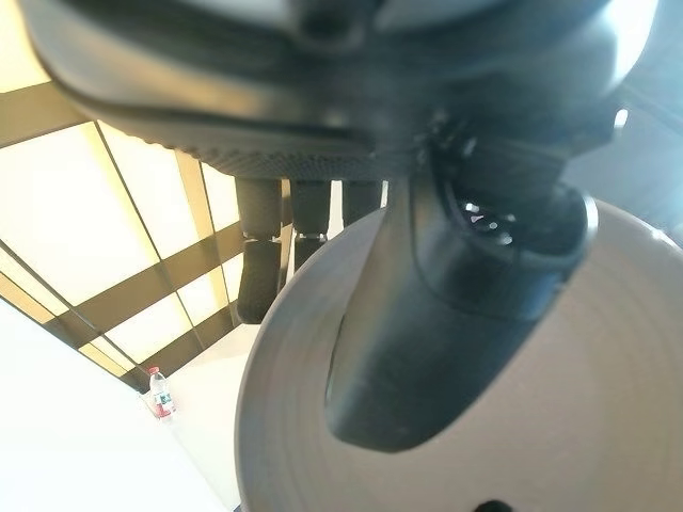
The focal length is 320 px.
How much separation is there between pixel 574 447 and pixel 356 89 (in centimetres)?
17.3

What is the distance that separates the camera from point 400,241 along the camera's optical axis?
0.063 metres

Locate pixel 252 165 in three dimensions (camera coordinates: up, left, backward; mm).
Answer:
(25, 24, -76)

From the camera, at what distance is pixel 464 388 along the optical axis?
75 millimetres

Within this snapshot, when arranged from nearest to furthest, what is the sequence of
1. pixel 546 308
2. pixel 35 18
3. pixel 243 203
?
1. pixel 35 18
2. pixel 546 308
3. pixel 243 203

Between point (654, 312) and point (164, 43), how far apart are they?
17.8cm

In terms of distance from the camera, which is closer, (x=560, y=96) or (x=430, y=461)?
(x=560, y=96)

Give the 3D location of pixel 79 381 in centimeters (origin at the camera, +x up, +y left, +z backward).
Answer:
(-28.4, 71.8, -84.7)

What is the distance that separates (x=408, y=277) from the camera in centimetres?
6.3

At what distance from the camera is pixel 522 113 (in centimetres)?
5.3

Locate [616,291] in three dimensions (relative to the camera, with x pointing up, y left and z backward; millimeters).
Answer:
(-8, -106, -134)

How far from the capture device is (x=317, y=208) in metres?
0.147

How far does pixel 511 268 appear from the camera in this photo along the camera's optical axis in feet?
0.187

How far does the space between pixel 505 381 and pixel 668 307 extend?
0.071 meters

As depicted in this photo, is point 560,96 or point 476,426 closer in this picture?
point 560,96

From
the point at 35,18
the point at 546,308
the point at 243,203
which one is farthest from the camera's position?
the point at 243,203

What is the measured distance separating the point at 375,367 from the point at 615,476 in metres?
0.139

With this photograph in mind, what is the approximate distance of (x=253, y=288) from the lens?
14.2 cm

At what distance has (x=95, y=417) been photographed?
0.747 metres

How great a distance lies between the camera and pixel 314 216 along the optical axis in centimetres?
14.9

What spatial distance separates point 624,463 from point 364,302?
0.487 ft

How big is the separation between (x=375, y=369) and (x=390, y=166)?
0.046 metres

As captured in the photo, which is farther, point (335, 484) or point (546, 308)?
point (335, 484)
